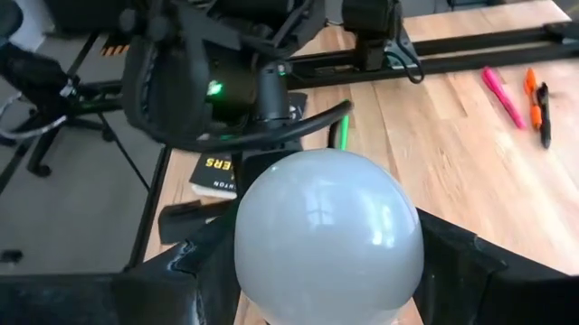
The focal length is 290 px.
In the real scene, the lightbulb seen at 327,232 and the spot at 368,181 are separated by 2 centimeters, point to point.
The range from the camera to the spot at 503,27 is 56 centimeters.
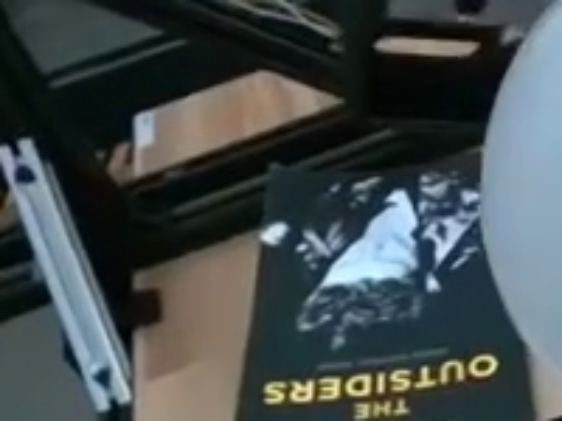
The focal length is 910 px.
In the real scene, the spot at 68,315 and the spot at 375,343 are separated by 18 centimeters, point to point.
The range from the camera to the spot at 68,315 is 54 centimeters.
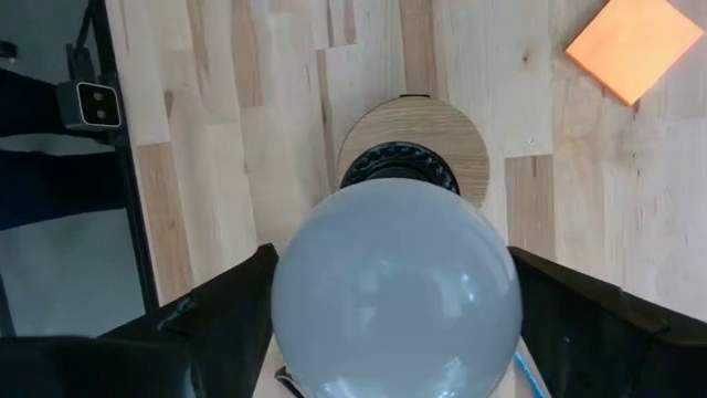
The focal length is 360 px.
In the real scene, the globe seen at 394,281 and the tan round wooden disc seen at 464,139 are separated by 26 centimeters, point to point.
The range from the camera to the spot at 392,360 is 8 centimeters.
